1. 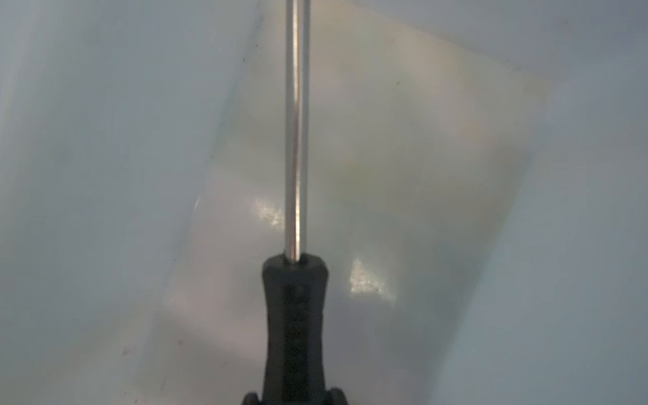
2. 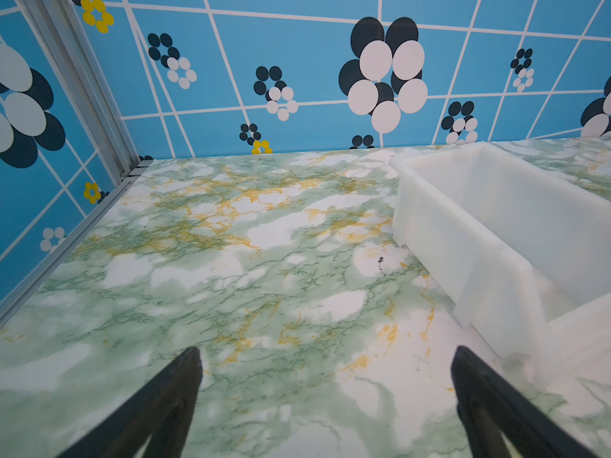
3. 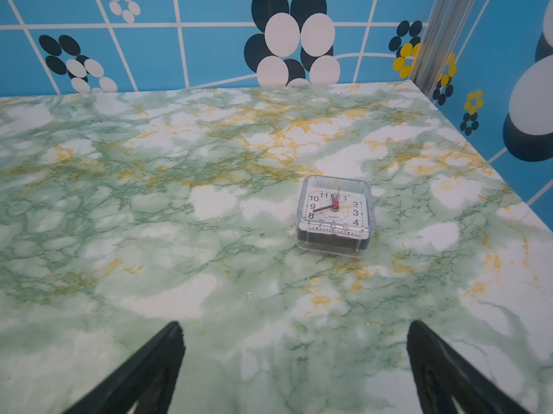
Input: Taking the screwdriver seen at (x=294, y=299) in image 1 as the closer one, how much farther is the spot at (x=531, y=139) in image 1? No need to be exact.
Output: 5 centimetres farther.
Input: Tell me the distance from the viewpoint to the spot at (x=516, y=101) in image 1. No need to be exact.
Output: It's roughly 13 centimetres from the lens.
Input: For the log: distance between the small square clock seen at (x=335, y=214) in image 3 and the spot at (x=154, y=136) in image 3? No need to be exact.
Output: They're about 24 centimetres apart.
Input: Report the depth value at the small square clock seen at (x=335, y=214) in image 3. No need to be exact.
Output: Estimated at 18 centimetres.
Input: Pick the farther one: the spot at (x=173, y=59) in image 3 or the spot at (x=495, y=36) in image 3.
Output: It would be the spot at (x=173, y=59) in image 3.
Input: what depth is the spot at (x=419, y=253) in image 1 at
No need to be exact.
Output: It's 13 centimetres away.
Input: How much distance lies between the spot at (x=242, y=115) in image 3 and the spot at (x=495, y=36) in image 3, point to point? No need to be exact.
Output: Somewhere around 35 centimetres.
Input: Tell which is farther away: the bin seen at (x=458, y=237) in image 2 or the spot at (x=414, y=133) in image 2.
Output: That's the spot at (x=414, y=133) in image 2.
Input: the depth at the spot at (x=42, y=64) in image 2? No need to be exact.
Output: 34 centimetres, roughly.
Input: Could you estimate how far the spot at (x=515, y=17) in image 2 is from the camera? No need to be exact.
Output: Maybe 38 centimetres.
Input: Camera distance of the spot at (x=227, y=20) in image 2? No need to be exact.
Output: The depth is 37 centimetres.
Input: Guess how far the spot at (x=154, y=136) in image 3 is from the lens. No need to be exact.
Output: About 29 centimetres from the camera.
